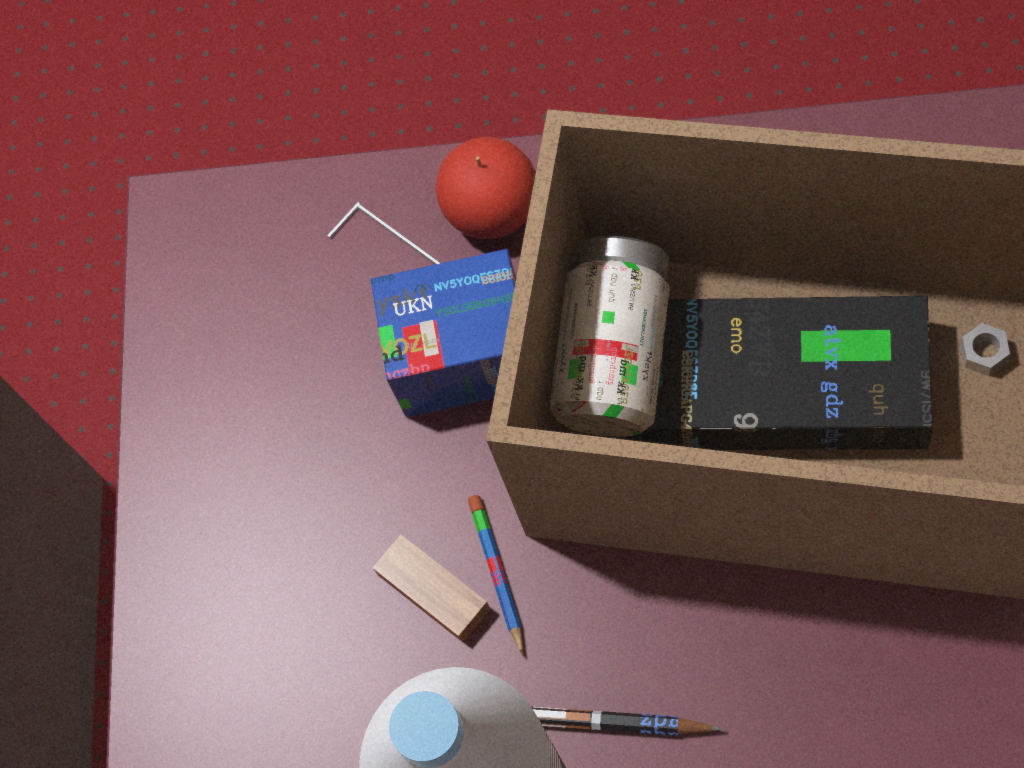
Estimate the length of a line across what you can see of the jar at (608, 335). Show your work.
Physical size ≈ 6.0 cm
Edge pixels: (559, 329), (662, 342)
Apparent size = √((662 − 559)² + (342 − 329)²) = 104 px
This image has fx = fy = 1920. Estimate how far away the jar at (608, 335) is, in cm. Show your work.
Distance from the camera = focal length × physical size / apparent size = 1920 × 6.0 / 104 = 110.8 cm
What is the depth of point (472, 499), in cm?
117.4
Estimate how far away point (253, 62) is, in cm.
204.1
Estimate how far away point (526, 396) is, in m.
1.063
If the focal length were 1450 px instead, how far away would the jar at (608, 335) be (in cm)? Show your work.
Distance from the camera = focal length × physical size / apparent size = 1450 × 6.0 / 104 = 83.7 cm
